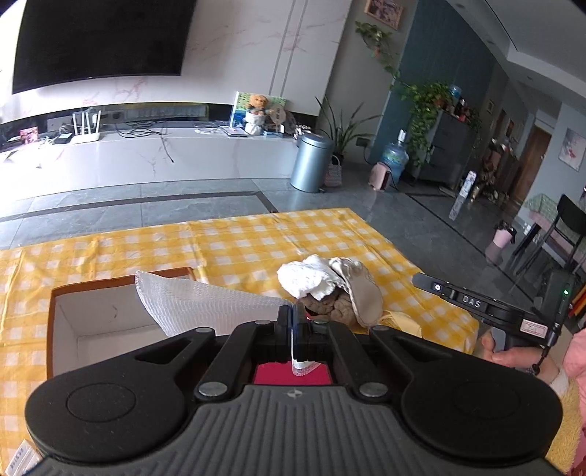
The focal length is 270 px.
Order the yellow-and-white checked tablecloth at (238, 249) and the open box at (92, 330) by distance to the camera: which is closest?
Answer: the open box
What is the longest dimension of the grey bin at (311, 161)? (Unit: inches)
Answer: 16.3 inches
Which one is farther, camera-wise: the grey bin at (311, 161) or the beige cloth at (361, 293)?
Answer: the grey bin
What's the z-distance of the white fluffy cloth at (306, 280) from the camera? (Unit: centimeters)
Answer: 44.8 centimeters
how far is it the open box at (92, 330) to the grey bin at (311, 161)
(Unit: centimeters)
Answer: 168.9 centimeters
